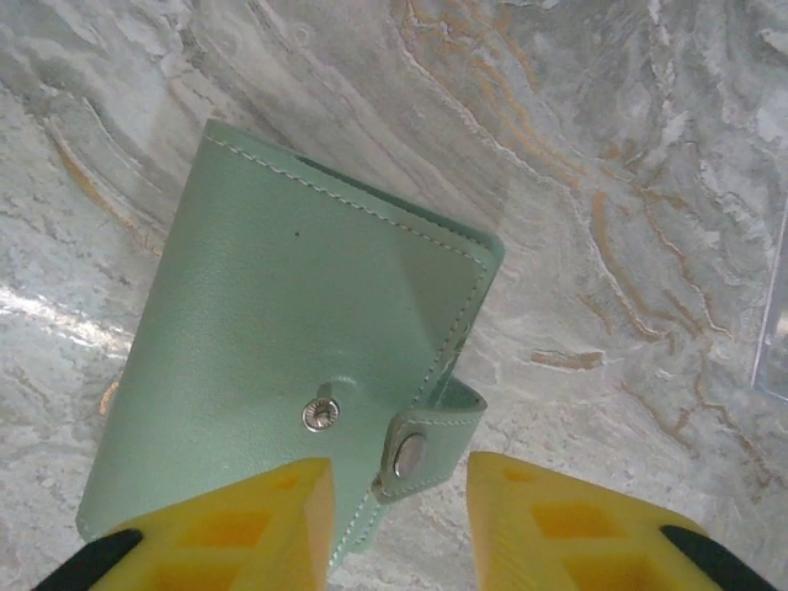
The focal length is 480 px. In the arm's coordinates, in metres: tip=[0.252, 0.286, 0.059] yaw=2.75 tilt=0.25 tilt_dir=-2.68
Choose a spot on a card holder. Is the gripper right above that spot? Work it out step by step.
Card holder: at (285, 320)
Going straight down, the gripper lands at: (382, 415)
Gap right in the image ≈ -0.021 m
Gap up in the image ≈ 0.026 m
Image right, in the arm's axes = (cos(yaw), sin(yaw)) = (cos(2.75), sin(2.75)) = (-0.924, 0.382)
Image up, in the arm's axes = (-sin(yaw), cos(yaw)) = (-0.382, -0.924)
Move = gap right × image right + gap up × image up = -0.021 × (-0.924, 0.382) + 0.026 × (-0.382, -0.924) = (0.009, -0.032) m
New position = tip + move = (0.252, 0.286) + (0.009, -0.032) = (0.261, 0.254) m
Distance to move = √(0.009² + (-0.032)²) = 0.033 m
Lined up (within 0.02 m)? 0.033 ≥ 0.02, so no
